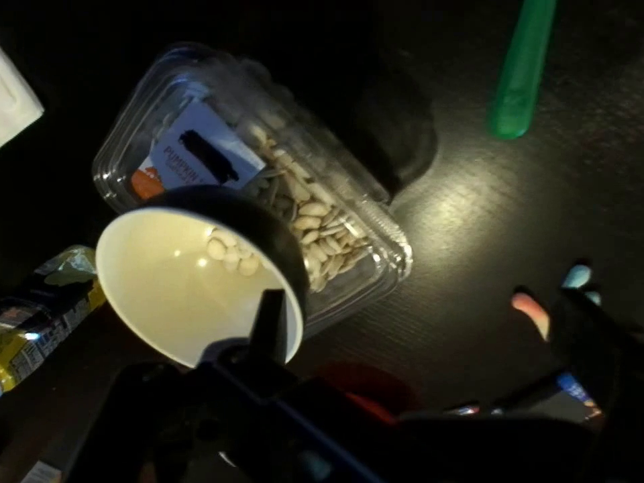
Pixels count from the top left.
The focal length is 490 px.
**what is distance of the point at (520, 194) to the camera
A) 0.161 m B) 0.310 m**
B

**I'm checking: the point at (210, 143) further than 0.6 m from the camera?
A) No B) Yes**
A

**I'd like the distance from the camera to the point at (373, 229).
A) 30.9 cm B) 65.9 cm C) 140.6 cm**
A

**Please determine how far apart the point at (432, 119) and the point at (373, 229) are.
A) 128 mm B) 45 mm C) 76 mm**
C

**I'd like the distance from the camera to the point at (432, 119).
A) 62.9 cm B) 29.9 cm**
B

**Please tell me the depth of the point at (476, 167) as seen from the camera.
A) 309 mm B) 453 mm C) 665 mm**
A

